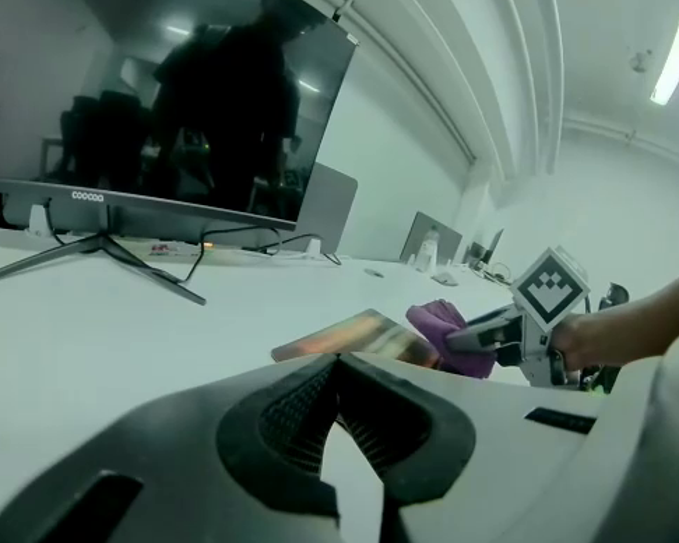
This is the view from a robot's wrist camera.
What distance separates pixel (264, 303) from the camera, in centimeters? approx. 30.8 cm
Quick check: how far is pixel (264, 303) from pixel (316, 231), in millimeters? approx. 302 mm
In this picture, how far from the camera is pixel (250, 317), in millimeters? approx. 266 mm
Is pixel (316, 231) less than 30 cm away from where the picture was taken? no
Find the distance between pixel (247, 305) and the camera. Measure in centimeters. approx. 29.0 cm
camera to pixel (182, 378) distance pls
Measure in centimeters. approx. 15.0 cm
